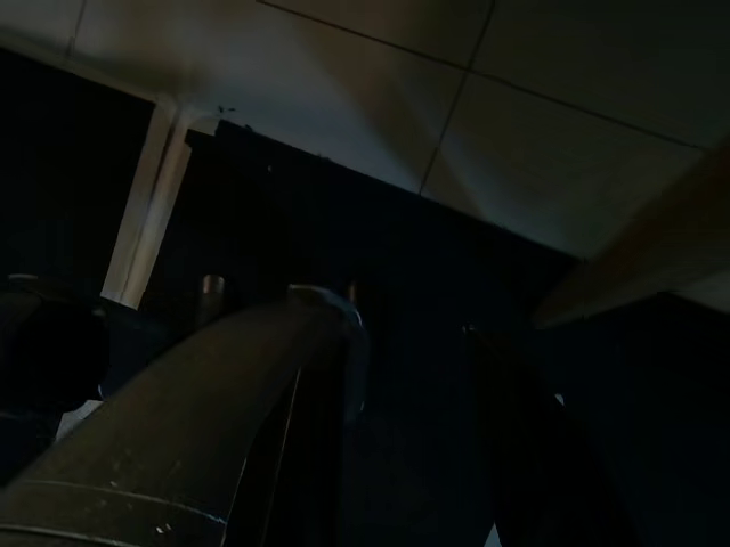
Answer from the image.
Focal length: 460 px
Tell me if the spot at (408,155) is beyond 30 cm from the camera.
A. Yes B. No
A
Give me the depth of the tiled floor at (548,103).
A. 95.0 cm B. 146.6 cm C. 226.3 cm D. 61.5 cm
D
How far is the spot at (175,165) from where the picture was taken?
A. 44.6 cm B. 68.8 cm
B
